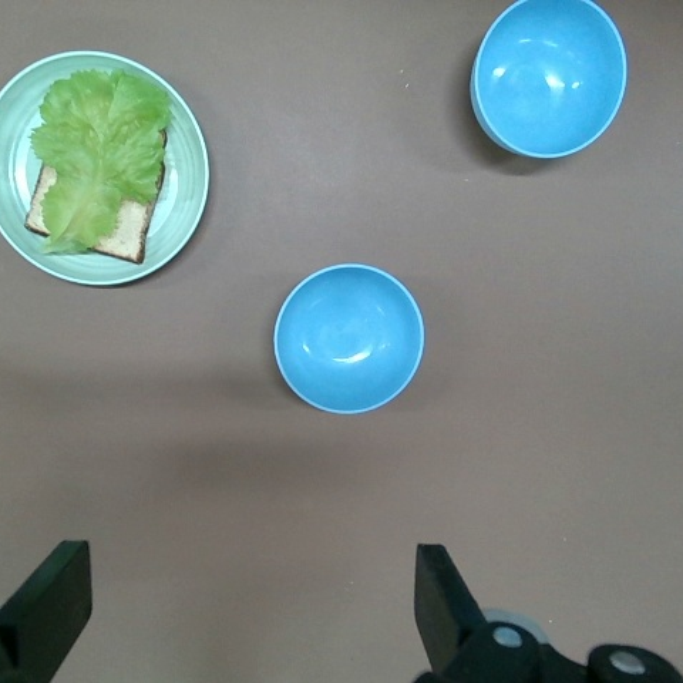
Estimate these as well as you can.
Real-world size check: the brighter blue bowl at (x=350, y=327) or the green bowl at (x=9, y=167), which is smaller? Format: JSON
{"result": "brighter blue bowl"}
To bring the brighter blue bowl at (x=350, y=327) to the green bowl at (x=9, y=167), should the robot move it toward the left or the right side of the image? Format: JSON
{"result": "left"}
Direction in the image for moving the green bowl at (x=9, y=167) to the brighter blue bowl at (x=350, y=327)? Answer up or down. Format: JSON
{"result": "down"}
